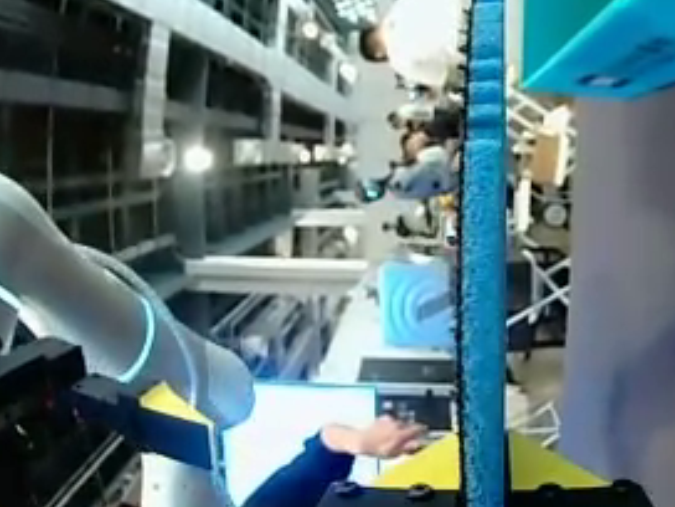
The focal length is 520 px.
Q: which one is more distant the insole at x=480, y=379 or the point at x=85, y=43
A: The point at x=85, y=43
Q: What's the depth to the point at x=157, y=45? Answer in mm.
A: 6156 millimetres
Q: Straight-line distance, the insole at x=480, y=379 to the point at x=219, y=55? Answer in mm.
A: 7821 millimetres
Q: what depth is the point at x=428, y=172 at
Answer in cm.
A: 331.1 centimetres
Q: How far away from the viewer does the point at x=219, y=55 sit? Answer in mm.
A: 7140 millimetres
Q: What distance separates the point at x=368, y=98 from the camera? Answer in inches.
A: 279.7 inches
